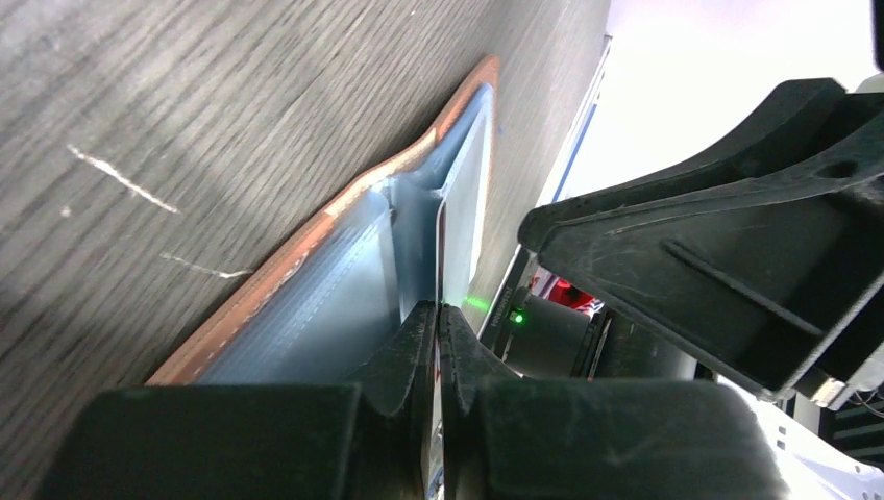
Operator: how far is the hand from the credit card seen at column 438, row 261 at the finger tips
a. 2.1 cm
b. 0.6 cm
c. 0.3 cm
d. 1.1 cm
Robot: a
